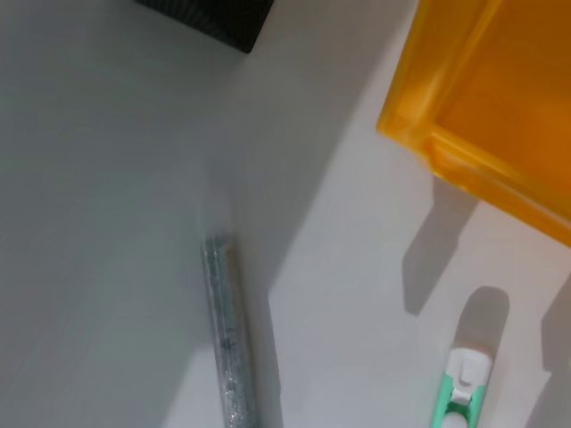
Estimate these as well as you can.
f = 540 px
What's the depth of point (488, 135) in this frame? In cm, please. I'd say 20.2 cm.
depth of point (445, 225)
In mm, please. It's 209 mm away.
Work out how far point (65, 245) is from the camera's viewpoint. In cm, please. Roughly 24.3 cm.
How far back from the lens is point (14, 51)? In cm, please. Roughly 25.0 cm.
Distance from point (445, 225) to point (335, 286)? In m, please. Just about 0.050 m.
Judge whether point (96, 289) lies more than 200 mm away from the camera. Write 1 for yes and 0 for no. 1
